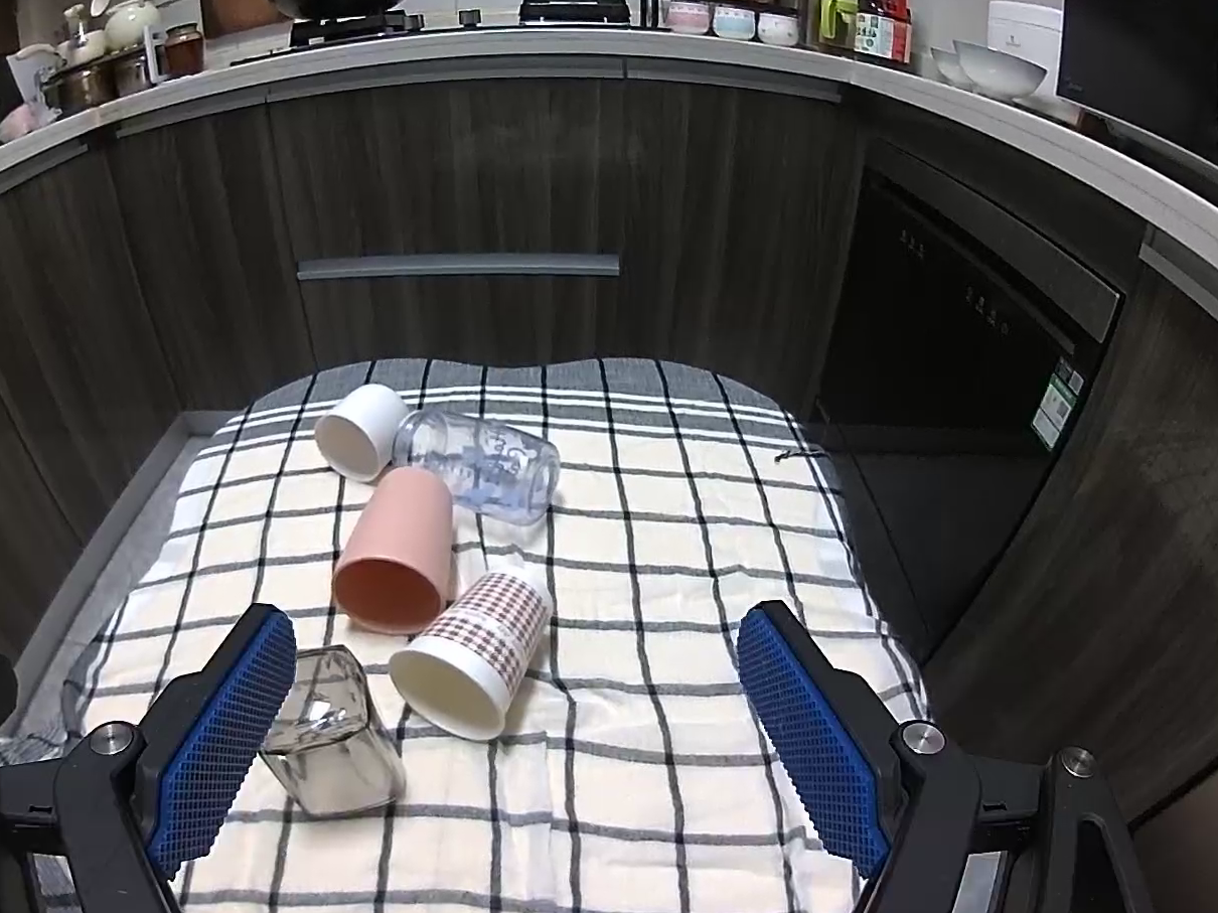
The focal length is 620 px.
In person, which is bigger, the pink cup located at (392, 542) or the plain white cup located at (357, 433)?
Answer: pink cup
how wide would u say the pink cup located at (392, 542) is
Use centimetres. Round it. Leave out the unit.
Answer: 7
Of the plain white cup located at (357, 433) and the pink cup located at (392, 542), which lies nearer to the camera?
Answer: pink cup
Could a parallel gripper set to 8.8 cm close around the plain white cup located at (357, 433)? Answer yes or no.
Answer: yes
